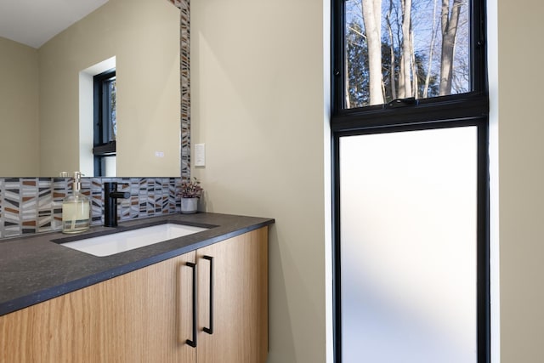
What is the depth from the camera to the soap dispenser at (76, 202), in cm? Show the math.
Opposite edges: (75, 171), (75, 233)
Actual span across the line of sight: about 23.9 cm
Span in pixels = 233 - 171 = 62 px
Focal length: about 250 px
Depth = focal length * actual span / span in pixels = 250 * 23.9 / 62 = 96.4 cm
